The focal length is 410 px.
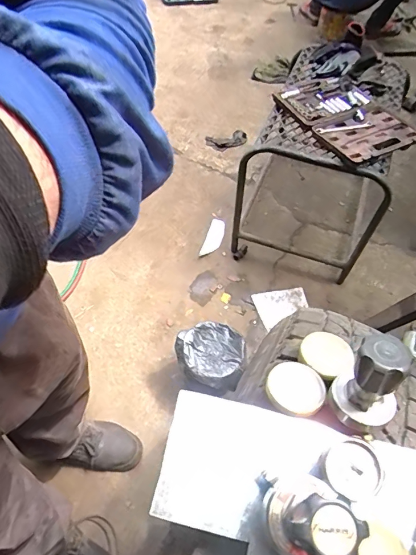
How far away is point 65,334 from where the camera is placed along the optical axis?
0.645 m

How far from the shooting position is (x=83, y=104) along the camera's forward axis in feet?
0.518

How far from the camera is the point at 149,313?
1.448 metres

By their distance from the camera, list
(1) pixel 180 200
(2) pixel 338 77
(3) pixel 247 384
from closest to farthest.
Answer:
(3) pixel 247 384 → (2) pixel 338 77 → (1) pixel 180 200

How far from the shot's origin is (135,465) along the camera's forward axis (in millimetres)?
1110

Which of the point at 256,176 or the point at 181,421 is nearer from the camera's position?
the point at 181,421

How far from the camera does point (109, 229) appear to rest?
0.602ft

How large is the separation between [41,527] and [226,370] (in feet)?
1.789

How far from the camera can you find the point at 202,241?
1.640 meters

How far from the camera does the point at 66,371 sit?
0.658m

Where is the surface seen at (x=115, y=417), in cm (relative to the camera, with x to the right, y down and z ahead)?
(-27.7, 42.0, 122.5)

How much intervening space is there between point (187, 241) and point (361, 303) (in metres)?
0.714

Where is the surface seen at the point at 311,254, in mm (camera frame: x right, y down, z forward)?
(390, -85, 1542)

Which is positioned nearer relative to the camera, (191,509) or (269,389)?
(191,509)

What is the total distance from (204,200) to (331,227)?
22.24 inches

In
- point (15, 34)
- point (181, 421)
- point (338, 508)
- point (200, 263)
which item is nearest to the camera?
point (15, 34)

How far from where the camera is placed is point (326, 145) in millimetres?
1216

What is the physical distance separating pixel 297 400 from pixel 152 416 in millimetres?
845

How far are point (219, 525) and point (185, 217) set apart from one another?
1.439m

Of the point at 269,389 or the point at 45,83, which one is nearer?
the point at 45,83

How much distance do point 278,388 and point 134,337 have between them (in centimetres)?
97.0

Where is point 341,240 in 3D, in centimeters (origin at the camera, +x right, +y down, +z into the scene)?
(55.2, -15.4, 169.1)

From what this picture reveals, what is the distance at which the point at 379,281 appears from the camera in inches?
62.07
